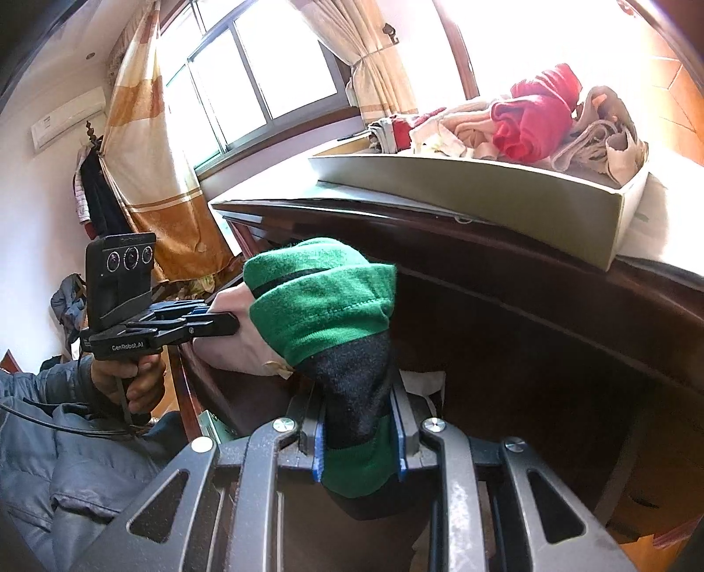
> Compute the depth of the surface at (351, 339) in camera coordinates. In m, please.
The camera is 0.094 m from the surface at (351, 339).
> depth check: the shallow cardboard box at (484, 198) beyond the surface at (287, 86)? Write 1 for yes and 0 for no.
0
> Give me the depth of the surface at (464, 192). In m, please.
0.117 m.
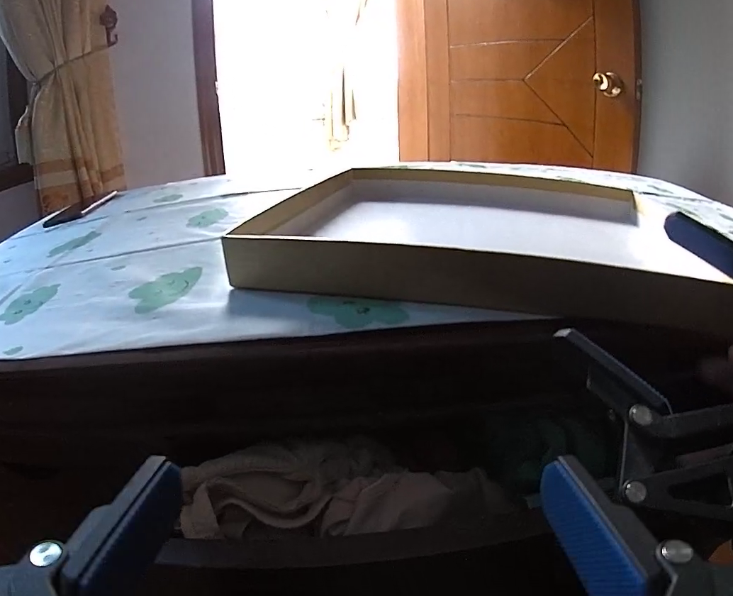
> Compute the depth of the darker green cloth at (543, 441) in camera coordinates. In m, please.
The camera is 0.200 m from the darker green cloth at (543, 441).
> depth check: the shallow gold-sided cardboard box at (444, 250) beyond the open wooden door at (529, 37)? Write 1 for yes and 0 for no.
0
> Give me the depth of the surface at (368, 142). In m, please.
2.940 m.
